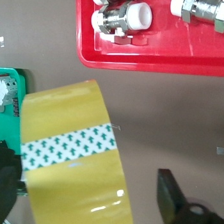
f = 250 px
Q: how far are the fingertips from the tape at (72, 187) in cm?

around 1.9 cm

